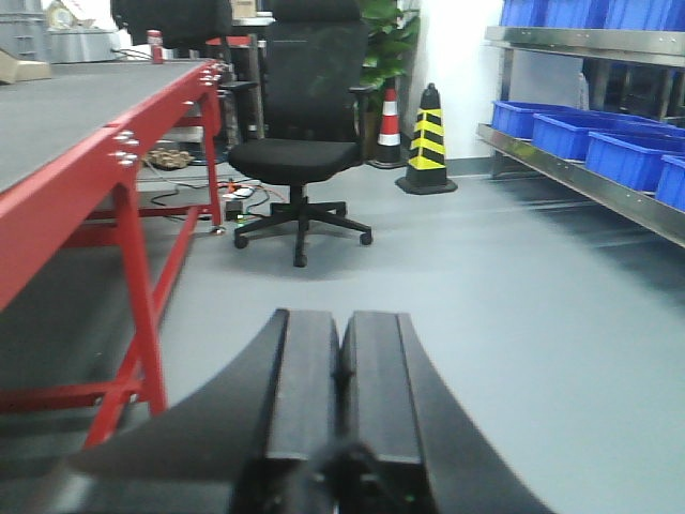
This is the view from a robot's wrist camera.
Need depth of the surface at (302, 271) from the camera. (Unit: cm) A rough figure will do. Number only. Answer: 218
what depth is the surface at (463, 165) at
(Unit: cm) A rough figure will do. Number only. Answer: 336
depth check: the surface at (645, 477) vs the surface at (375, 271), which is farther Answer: surface at (375, 271)
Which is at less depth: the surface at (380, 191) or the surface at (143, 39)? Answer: surface at (143, 39)
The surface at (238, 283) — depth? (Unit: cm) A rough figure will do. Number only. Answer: 210
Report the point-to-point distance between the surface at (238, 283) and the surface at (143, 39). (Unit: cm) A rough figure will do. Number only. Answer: 135
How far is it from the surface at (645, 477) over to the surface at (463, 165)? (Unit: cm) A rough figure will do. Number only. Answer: 240
